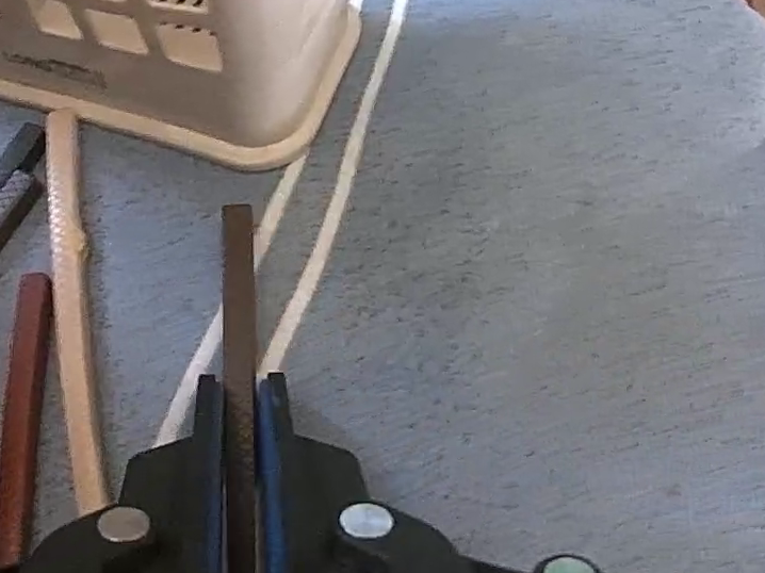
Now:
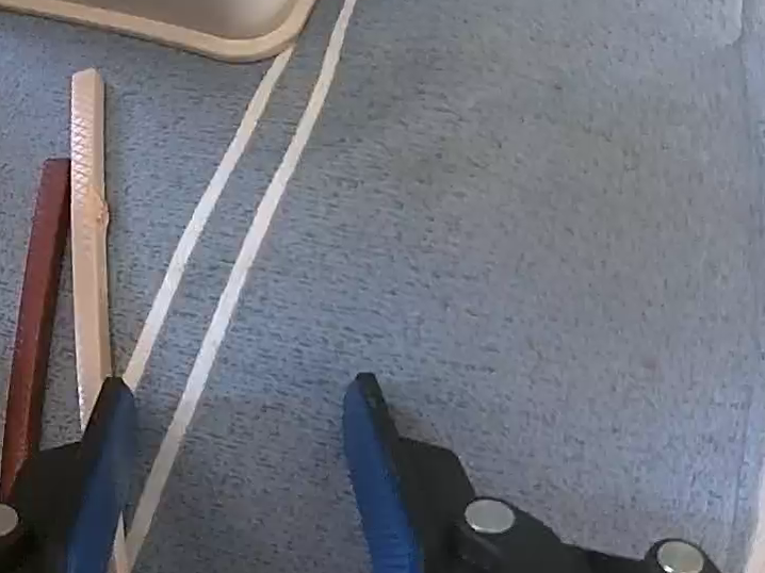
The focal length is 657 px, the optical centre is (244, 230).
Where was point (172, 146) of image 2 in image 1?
[178, 265]
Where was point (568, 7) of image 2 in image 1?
[594, 113]
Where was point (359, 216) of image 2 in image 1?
[378, 348]
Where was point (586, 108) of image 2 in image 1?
[613, 223]
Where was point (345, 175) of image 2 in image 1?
[363, 302]
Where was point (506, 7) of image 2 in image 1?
[531, 114]
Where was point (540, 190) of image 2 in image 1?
[566, 315]
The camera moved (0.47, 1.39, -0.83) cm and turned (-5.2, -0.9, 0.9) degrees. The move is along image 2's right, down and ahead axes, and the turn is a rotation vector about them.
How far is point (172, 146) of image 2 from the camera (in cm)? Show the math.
In image 1: (178, 265)
Lens distortion: small
Corrected for the turn = (178, 265) rotated by (5.2, 0.9, -0.9) degrees = (189, 206)
Parallax in y = 206 - 146 = 60 px
Pixels from centre = 206 - 230 = -24 px
Depth = (focal length × move down - pixels from centre × move ahead) / parallax = (657 × 1.39 - (-24) × (-0.83)) / 60 = (913.23 - 19.92) / 60 = 893.31 / 60 = 14.9 cm
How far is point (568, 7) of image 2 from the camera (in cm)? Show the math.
In image 1: (594, 113)
Lens distortion: too large to triangulate
Depth ≈ 14.4 cm
